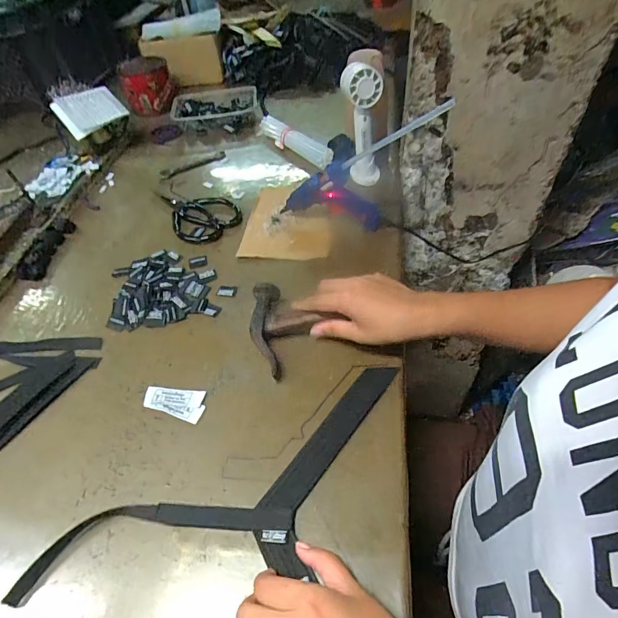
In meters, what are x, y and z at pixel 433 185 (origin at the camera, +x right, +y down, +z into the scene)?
(0.191, -0.188, 0.626)

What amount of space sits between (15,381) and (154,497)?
0.776ft

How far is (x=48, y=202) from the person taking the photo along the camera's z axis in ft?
2.295

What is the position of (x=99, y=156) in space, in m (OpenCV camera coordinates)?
(-0.391, -0.283, 0.786)

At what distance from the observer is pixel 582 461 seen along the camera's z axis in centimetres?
21.9

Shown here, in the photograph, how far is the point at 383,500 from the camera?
0.339m

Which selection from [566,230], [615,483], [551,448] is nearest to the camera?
[615,483]

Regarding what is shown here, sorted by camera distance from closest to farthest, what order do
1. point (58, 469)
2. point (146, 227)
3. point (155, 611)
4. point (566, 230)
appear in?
point (155, 611) < point (58, 469) < point (146, 227) < point (566, 230)

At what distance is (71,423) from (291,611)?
11.97 inches

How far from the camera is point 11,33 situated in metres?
0.899

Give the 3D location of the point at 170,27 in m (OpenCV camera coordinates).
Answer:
(-0.323, -0.658, 1.000)

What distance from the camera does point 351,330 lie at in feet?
1.385

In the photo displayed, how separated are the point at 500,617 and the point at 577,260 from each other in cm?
70.9

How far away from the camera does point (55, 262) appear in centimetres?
60.9

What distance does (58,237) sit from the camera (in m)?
0.641

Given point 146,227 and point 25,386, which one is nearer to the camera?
point 25,386

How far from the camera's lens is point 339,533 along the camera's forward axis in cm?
32.1

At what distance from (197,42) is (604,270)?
3.269 ft

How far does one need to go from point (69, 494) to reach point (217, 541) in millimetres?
152

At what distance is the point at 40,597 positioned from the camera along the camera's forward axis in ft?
1.032

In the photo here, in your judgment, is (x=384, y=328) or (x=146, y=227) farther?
(x=146, y=227)

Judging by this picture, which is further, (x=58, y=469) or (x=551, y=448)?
(x=58, y=469)

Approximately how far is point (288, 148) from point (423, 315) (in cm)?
49.8
